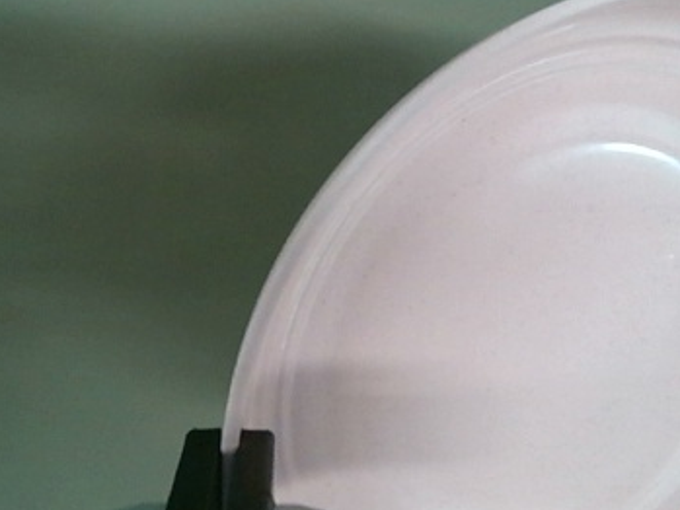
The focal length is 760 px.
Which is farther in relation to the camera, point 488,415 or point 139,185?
point 139,185

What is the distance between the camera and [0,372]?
1.212 feet

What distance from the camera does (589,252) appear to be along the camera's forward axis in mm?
186

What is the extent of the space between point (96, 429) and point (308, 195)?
0.169m

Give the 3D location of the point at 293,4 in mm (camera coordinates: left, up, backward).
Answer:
(22, 116, -342)

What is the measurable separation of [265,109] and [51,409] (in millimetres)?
191

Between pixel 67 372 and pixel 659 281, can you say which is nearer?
pixel 659 281

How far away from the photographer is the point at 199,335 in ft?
1.308

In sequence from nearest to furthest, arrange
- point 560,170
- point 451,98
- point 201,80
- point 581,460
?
point 451,98 → point 560,170 → point 581,460 → point 201,80

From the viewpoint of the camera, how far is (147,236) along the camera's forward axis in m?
0.365

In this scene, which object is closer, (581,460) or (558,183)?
(558,183)

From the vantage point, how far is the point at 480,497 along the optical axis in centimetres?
20.1

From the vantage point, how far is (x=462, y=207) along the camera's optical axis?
173 millimetres

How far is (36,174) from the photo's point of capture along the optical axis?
33.4 centimetres

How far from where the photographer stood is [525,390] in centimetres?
19.5

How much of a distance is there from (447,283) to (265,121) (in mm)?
205

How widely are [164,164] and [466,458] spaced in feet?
0.709

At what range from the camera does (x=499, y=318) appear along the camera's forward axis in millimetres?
187

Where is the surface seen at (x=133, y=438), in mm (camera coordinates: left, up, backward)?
(113, -100, -412)

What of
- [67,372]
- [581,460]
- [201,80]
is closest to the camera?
[581,460]

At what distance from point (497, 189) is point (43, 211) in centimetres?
24.2

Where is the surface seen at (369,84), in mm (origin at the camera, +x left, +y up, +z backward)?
(-14, 85, -371)

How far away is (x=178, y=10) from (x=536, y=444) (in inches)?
9.23
